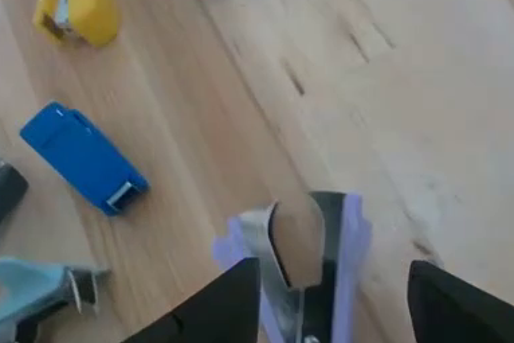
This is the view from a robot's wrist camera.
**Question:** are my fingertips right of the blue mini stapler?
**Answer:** Yes.

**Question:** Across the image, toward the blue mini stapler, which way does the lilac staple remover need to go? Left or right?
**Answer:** Left.

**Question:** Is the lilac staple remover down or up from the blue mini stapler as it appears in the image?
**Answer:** Down.

